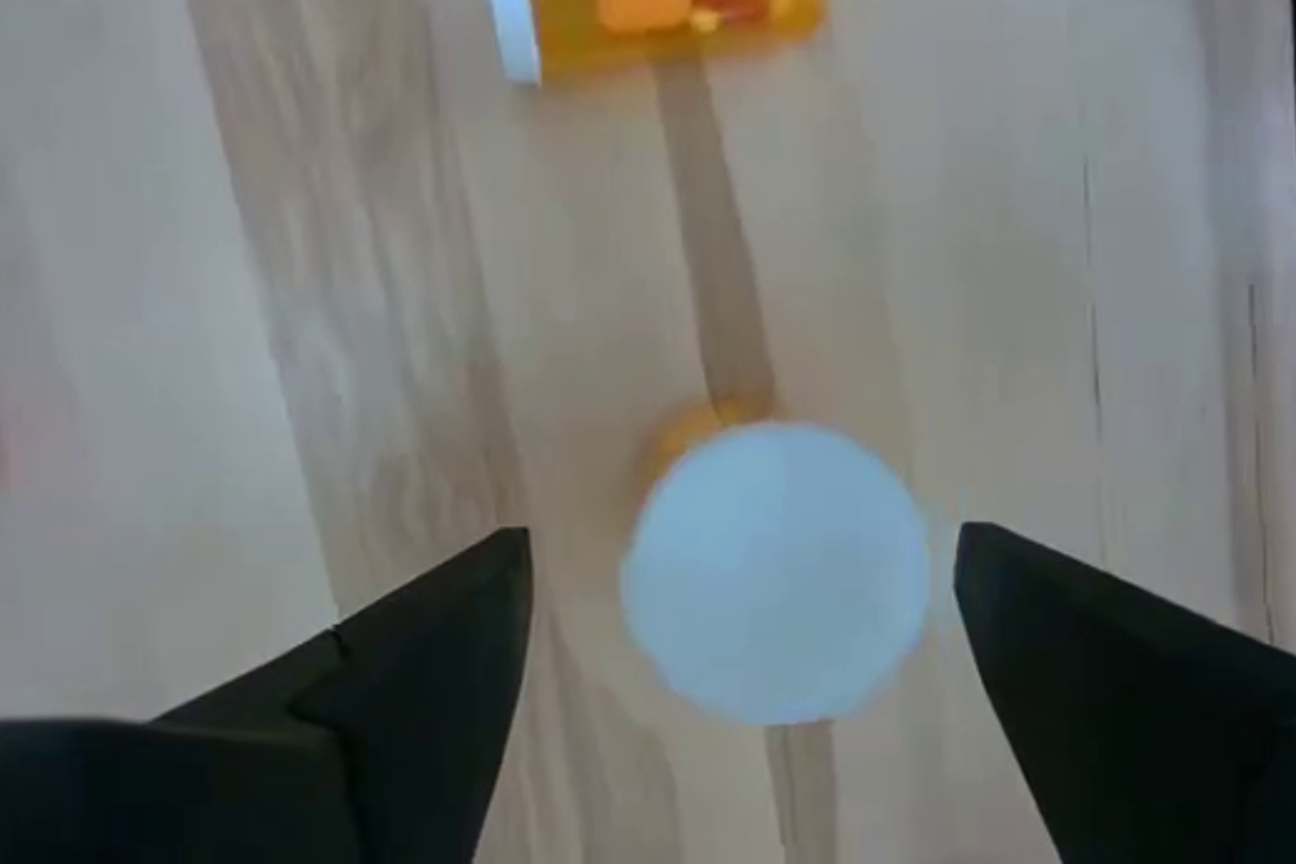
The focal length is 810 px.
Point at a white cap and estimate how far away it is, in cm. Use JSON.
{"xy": [515, 28], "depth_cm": 15.3}
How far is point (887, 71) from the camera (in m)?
0.173
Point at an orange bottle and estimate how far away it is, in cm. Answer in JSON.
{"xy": [588, 16], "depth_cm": 15.4}
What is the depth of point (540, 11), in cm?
15.2
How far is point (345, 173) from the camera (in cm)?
16.7
